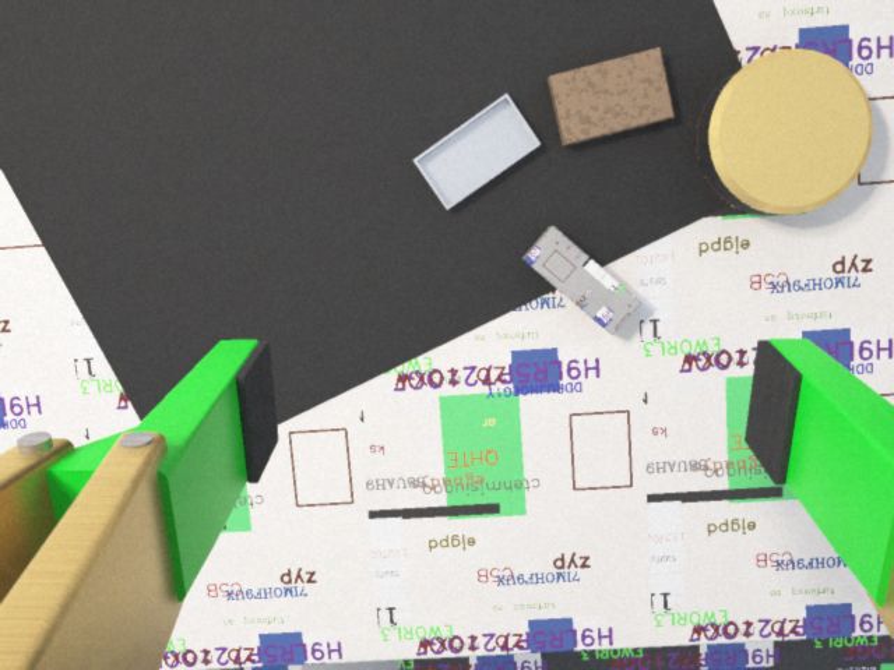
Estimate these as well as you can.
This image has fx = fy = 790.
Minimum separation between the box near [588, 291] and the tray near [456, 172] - 41 mm
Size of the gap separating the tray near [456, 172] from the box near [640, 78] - 13 mm
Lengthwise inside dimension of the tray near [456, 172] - 61 mm
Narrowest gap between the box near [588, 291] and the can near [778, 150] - 73 mm
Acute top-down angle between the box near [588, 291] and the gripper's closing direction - 41 degrees
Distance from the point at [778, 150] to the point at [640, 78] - 82 mm
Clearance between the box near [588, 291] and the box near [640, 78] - 45 mm
